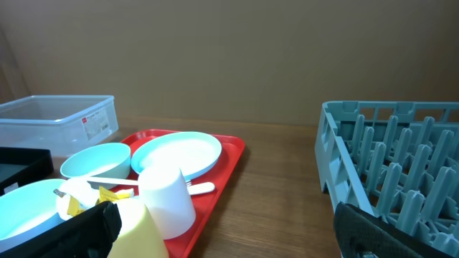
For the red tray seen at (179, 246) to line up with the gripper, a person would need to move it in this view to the right.
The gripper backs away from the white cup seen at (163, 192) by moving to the right.
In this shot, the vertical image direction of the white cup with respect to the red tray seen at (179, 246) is up.
